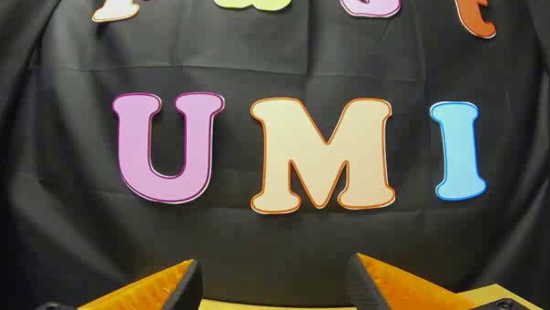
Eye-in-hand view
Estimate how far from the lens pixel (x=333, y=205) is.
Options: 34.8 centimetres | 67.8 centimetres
67.8 centimetres

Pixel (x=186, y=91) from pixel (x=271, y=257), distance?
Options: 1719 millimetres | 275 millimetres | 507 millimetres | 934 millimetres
507 millimetres

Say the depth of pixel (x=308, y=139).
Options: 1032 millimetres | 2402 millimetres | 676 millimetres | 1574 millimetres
676 millimetres

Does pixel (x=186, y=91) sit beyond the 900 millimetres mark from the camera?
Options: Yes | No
No

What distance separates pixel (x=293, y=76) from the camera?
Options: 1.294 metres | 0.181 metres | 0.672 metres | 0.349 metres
0.672 metres

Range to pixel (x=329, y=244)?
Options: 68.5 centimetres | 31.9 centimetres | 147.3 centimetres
68.5 centimetres

